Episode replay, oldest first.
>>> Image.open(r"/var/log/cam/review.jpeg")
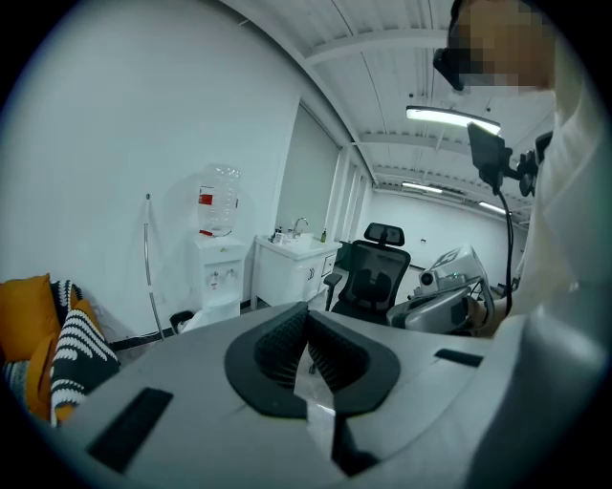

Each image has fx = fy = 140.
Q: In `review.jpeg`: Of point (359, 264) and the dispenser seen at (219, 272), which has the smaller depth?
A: The dispenser seen at (219, 272).
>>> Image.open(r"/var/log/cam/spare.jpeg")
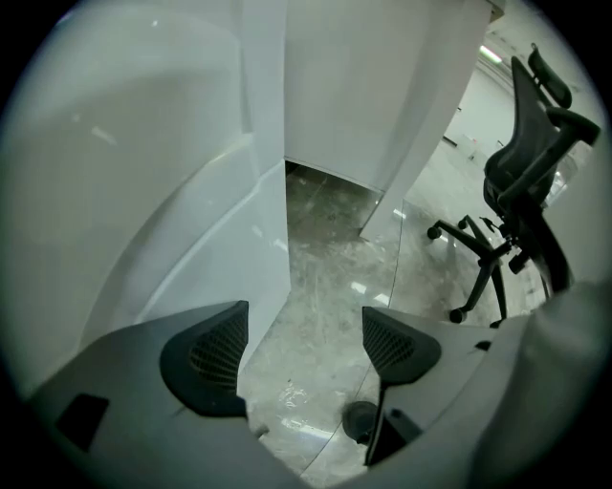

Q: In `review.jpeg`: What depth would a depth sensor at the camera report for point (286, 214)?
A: 6 ft.
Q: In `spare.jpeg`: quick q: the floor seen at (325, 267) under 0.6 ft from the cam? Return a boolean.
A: False
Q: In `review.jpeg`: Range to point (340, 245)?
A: 6 ft.
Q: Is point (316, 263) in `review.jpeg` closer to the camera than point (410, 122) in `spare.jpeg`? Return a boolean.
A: False
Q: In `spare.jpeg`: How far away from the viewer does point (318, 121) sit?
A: 1 ft.
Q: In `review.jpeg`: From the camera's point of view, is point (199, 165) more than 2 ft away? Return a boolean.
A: True
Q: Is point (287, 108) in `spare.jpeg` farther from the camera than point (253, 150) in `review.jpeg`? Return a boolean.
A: False
